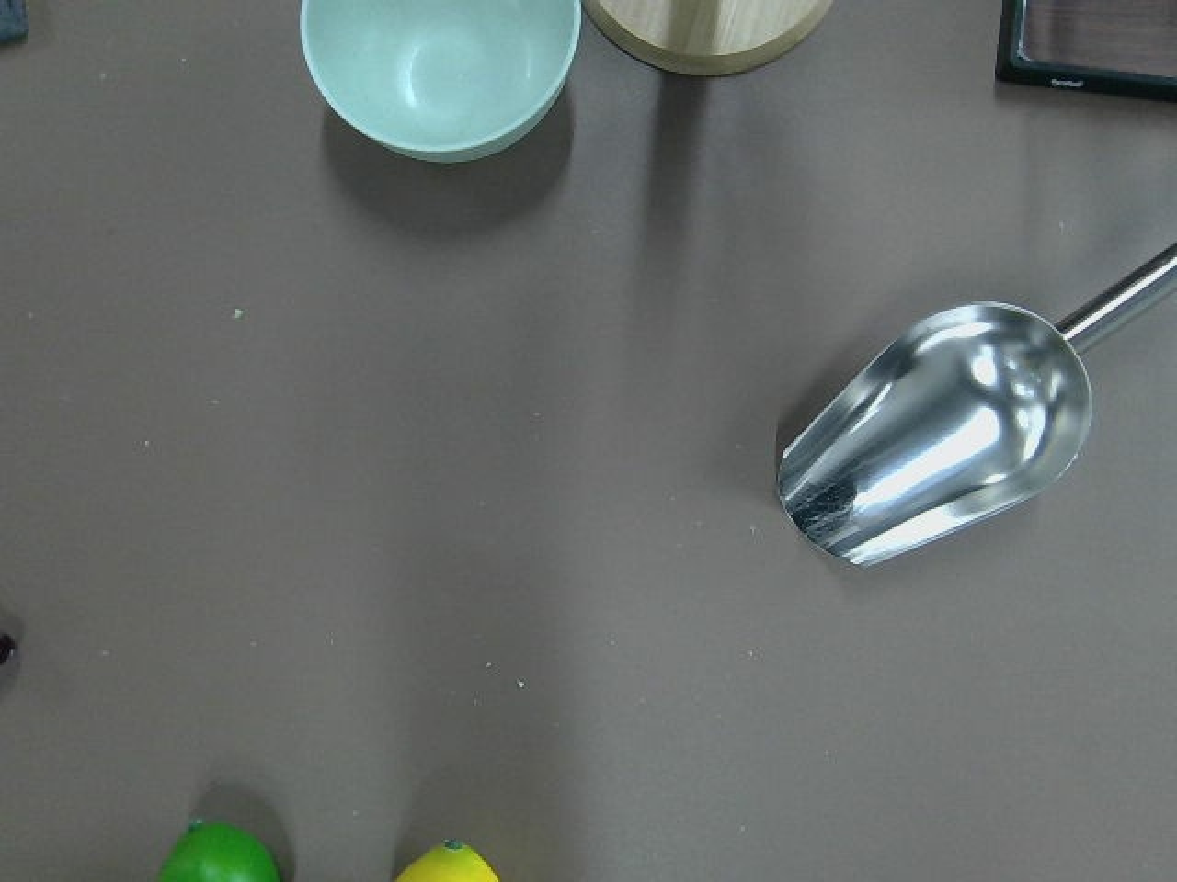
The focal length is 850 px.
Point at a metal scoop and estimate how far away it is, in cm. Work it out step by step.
Pixel: (966, 418)
Edge pixels: (951, 309), (1031, 495)
Size in pixels = √((1031 - 951)² + (495 - 309)²) = 202 px
True size ≈ 9.7 cm
Depth = focal length × true size / size in pixels = 850 × 9.7 / 202 = 40.8 cm
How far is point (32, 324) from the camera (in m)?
0.462
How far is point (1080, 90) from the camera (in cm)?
44.6
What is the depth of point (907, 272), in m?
0.445
